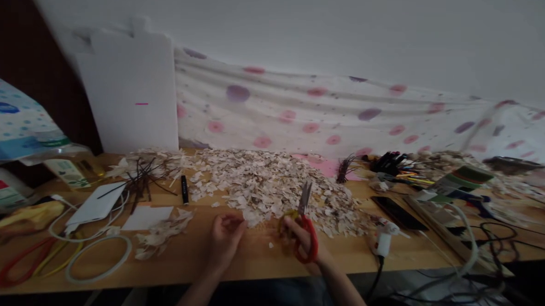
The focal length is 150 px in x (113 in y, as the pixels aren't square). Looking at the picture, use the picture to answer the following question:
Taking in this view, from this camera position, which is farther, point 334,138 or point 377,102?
point 334,138

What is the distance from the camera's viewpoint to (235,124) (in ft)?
2.129

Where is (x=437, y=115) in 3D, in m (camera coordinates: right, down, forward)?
(0.831, -0.255, 0.835)

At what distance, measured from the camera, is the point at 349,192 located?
2.011 feet

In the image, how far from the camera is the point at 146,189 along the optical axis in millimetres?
426

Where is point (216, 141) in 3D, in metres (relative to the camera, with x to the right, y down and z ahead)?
(-0.280, -0.079, 0.698)

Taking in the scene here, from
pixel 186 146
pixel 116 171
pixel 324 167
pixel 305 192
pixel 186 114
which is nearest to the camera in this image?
pixel 305 192

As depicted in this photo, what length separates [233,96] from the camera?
555 millimetres

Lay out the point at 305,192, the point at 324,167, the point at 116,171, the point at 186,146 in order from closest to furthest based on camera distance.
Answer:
the point at 305,192
the point at 116,171
the point at 186,146
the point at 324,167

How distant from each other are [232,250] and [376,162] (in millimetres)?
888

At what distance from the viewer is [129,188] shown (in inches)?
15.65

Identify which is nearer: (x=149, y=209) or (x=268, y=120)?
(x=149, y=209)

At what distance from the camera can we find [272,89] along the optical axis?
56.9cm

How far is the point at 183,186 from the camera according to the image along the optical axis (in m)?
0.450

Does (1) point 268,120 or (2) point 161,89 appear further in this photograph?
(1) point 268,120

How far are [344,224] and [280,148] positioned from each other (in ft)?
1.605

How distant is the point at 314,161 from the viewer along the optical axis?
0.804m

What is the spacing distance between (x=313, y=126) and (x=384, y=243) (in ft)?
1.904

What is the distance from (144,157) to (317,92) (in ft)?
2.439

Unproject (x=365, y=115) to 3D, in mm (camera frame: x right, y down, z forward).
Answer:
(441, -243, 748)

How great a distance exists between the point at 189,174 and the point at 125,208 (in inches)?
8.11

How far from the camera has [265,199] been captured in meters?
0.461

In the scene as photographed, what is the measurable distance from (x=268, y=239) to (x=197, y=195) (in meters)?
0.261
